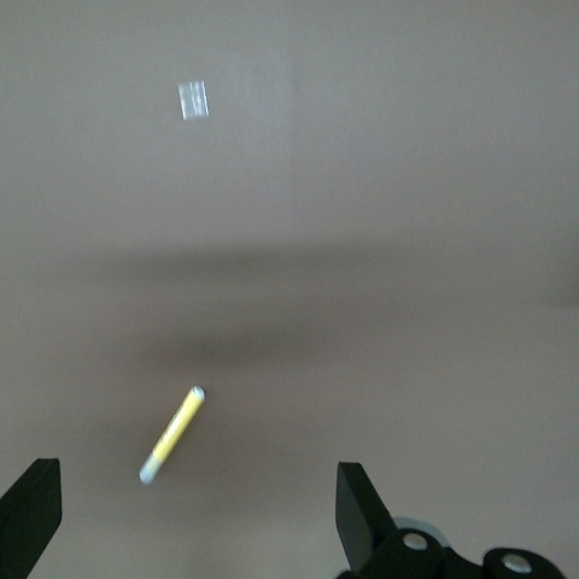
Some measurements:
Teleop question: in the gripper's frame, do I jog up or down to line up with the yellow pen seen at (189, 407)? It's down in the gripper's frame.
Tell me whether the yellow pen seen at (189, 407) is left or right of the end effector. Left.
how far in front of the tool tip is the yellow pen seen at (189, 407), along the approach Roughly 344 millimeters ahead of the tips.
